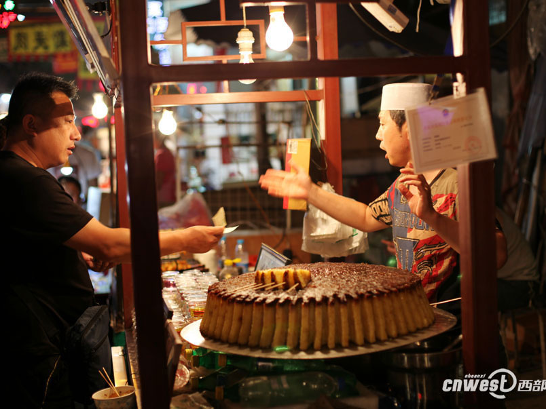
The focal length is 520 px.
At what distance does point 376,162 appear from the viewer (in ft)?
30.7

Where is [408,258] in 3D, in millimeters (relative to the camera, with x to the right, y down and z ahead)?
(706, 280, 2735)

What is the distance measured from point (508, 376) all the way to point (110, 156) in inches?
179

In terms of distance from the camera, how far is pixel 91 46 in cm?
215

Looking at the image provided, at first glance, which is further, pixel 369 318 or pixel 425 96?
pixel 425 96

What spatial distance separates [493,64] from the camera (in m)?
6.86

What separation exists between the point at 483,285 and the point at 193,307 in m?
1.60

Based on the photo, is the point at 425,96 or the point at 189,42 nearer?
the point at 425,96

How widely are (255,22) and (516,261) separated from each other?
3.30 metres

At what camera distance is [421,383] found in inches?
71.8

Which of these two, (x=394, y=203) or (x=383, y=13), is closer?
(x=383, y=13)

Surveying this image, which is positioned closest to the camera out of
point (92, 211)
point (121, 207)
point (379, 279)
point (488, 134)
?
point (488, 134)

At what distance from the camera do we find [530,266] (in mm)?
4966

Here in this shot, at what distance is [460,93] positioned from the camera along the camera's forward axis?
178cm

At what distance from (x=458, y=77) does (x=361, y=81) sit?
924 centimetres

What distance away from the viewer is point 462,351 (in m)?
1.90

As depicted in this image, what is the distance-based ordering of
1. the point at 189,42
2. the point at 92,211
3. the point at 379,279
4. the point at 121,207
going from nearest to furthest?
the point at 379,279
the point at 121,207
the point at 189,42
the point at 92,211

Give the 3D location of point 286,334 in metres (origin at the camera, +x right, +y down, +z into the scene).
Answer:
(0.05, 0.44, 1.79)

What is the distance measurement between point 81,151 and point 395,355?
7952 millimetres

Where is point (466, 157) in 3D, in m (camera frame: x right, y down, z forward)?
(0.58, -0.14, 1.59)

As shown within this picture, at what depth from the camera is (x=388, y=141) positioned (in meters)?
2.92

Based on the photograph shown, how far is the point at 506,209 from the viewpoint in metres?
6.53

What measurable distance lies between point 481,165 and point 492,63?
5799 mm
